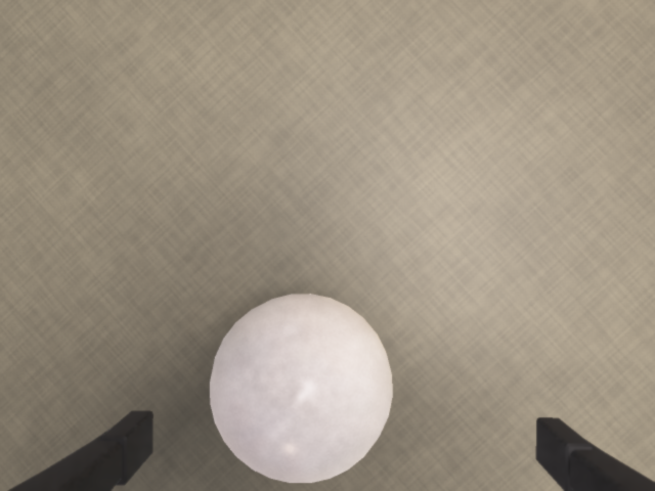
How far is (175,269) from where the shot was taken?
22.4 centimetres

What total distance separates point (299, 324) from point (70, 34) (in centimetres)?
17.5

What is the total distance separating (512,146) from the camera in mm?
216

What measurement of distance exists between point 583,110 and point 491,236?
6.7 centimetres

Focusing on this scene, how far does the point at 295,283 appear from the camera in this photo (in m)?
0.221

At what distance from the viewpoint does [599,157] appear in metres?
0.214

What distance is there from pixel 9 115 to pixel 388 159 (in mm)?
173

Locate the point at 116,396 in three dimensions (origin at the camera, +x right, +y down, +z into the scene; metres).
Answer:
(-0.094, 0.067, 0.224)

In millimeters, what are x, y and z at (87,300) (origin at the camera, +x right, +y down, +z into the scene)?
(-108, 25, 226)

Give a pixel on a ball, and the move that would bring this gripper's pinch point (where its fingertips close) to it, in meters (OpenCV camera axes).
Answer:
(301, 388), offset (-0.012, -0.006, 0.023)

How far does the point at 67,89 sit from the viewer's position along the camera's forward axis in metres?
0.228

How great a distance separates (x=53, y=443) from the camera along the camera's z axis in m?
0.225

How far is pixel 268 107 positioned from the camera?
0.730ft

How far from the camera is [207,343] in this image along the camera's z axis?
222 mm

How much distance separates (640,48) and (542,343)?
5.21 inches
